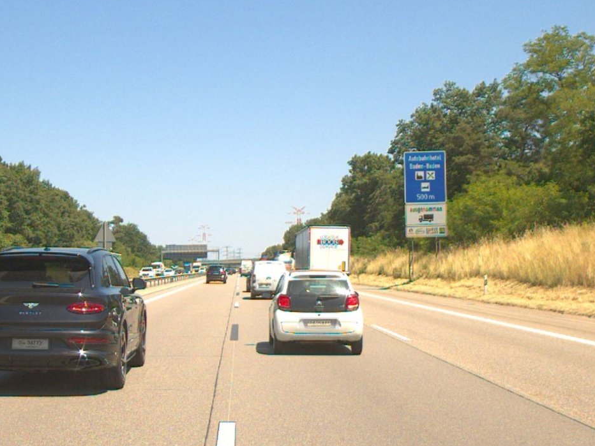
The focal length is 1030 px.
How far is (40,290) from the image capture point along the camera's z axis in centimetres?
1010

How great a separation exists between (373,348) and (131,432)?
10223mm

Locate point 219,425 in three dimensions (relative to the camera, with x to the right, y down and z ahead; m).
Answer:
(-0.74, 1.83, 9.68)

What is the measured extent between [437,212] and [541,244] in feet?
89.0

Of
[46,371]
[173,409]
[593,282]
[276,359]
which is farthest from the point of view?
[593,282]

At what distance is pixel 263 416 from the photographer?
10335 millimetres

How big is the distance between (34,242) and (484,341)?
1157 centimetres

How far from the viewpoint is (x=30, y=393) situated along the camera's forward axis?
12.0 metres

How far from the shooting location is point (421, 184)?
76.7 metres

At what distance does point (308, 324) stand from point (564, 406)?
6.24 m

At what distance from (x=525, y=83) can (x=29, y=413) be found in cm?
6698

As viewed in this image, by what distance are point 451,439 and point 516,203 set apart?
55.8 m

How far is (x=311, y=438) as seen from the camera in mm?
9161

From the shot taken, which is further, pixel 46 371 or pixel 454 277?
pixel 454 277

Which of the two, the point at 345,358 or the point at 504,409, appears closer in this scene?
the point at 504,409

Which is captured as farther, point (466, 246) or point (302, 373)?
point (466, 246)

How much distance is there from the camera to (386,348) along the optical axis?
19035mm

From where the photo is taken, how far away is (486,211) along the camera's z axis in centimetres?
6962

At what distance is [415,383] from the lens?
1343 centimetres

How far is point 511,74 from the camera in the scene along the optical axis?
76479mm

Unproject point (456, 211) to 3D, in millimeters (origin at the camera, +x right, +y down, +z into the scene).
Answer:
(10902, -722, 72153)

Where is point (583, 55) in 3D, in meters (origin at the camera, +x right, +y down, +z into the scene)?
(19.19, -10.71, 71.55)

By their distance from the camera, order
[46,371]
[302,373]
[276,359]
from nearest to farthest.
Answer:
1. [46,371]
2. [302,373]
3. [276,359]
